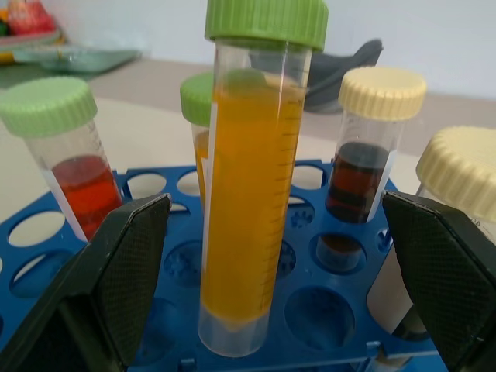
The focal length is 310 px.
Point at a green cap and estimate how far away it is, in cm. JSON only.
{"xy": [293, 21], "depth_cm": 7.2}
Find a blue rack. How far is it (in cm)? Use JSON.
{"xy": [322, 327], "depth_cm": 13.8}
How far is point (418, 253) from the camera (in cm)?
7.9
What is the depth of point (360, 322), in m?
0.119
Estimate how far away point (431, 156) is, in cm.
9.6
